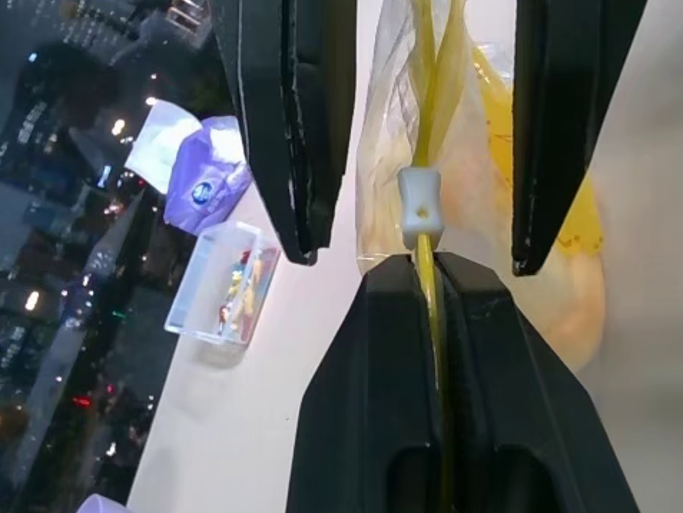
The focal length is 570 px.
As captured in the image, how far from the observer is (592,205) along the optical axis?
198 mm

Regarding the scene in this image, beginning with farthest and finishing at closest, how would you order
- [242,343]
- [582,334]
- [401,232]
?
1. [242,343]
2. [582,334]
3. [401,232]

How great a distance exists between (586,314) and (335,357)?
13.6 centimetres

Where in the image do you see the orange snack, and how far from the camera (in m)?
(562, 297), 0.177 m

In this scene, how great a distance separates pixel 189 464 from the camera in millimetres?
450

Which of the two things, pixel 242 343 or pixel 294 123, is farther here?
pixel 242 343

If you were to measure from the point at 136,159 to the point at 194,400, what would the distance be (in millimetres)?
316

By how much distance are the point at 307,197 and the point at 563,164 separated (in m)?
0.042

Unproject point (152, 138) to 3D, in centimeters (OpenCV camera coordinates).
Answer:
(-21.9, -13.8, 66.1)

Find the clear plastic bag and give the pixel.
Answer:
[413, 152]

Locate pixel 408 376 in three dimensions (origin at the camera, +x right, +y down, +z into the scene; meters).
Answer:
(0.008, 0.013, 0.064)

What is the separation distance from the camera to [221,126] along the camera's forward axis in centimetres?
59.7

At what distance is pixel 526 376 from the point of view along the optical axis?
0.211 feet

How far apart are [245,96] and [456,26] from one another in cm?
5.0

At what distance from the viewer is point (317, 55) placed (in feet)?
0.274

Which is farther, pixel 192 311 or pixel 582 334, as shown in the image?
pixel 192 311

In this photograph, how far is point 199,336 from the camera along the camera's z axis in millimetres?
531

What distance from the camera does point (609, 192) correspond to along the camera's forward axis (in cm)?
20.6

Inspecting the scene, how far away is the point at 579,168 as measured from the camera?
87mm
